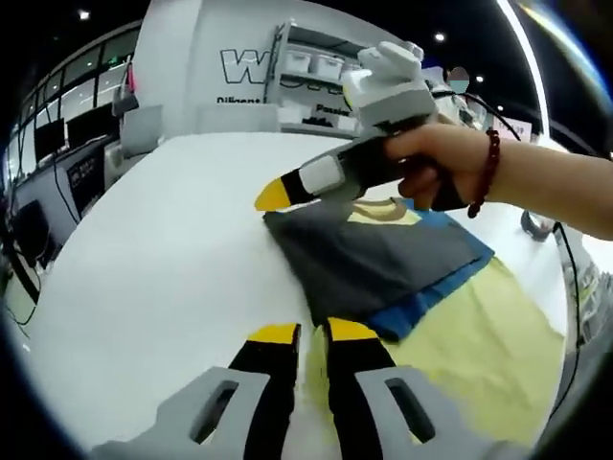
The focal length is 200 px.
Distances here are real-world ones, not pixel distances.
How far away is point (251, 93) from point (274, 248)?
2.491m

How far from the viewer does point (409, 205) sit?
0.336 m

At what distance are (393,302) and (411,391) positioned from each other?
11.3 cm

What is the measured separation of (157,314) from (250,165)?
352 mm

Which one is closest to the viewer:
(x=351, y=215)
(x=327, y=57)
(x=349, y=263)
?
(x=349, y=263)

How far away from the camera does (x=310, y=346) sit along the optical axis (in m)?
0.116

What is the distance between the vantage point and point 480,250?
0.245m

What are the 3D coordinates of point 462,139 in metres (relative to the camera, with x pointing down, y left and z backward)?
(-0.058, -0.097, -0.095)

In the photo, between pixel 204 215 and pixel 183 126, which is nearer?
pixel 204 215

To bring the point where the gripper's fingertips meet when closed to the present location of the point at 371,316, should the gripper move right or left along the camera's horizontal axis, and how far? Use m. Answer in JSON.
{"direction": "right", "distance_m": 0.048}

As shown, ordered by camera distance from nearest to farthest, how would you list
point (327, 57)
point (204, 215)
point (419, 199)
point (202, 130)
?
point (419, 199), point (204, 215), point (202, 130), point (327, 57)

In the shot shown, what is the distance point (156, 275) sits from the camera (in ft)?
0.456

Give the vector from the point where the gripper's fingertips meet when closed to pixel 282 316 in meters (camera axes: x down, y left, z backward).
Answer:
(0.012, 0.019, -0.013)

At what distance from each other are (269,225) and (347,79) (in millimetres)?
164

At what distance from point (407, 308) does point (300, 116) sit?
212.0 cm

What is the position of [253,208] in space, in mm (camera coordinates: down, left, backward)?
(-28, 75, -256)

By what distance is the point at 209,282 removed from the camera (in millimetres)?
149

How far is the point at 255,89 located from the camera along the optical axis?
1.935 m

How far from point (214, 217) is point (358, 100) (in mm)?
200

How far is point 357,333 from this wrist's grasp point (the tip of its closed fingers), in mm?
44

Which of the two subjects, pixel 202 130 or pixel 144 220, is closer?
pixel 144 220

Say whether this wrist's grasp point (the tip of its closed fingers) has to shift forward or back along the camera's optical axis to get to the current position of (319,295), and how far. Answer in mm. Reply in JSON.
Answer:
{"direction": "forward", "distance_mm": 21}

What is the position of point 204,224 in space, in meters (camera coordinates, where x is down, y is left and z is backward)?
(-0.006, 0.123, -0.211)

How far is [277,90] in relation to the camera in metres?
1.568

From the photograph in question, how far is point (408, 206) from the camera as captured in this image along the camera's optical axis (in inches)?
13.08

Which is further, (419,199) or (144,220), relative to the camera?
(144,220)

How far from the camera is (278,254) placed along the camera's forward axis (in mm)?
192
